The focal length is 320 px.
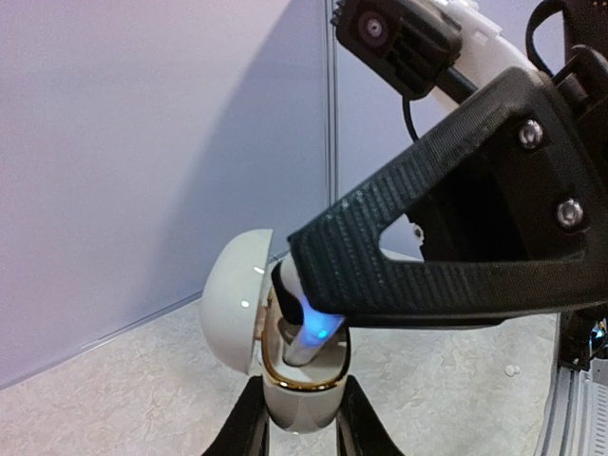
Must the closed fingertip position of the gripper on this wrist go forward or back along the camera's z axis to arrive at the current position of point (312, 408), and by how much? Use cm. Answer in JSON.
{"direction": "back", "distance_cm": 2.2}

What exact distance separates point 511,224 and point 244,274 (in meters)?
0.07

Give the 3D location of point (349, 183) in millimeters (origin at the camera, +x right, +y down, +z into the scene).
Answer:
(152, -125, 1014)

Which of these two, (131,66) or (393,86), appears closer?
(393,86)

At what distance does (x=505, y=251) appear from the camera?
3.19 inches

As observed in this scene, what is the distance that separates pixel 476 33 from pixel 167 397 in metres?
0.55

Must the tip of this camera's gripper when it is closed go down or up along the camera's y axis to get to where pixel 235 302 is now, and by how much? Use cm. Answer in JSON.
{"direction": "up", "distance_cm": 3.4}

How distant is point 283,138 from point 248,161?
0.438 feet

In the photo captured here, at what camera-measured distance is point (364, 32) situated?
0.379ft

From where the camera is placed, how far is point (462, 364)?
0.47 meters

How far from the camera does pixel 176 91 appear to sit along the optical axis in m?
0.59

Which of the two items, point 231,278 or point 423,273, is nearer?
point 423,273

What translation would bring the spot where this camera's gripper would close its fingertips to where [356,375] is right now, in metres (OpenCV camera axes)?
(0.089, 0.193, 0.385)

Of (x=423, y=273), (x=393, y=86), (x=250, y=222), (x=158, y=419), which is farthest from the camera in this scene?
(x=250, y=222)

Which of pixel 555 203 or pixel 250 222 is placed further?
pixel 250 222

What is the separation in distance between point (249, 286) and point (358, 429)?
0.143ft

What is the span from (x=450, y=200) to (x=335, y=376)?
64 mm

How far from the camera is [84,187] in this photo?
49.1 centimetres

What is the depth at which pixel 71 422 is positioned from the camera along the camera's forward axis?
0.35 m

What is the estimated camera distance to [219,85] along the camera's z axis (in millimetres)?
659

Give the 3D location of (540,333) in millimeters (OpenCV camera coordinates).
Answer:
(480, 222, 502)

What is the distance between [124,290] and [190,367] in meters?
0.22

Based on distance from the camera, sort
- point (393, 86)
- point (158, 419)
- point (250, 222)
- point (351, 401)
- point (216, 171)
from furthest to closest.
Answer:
point (250, 222)
point (216, 171)
point (158, 419)
point (393, 86)
point (351, 401)

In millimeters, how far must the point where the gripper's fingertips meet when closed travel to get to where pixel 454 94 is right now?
115

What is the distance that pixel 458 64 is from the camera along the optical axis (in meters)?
0.10

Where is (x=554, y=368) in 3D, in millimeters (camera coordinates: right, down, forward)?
(452, 258, 414)

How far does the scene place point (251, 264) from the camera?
79mm
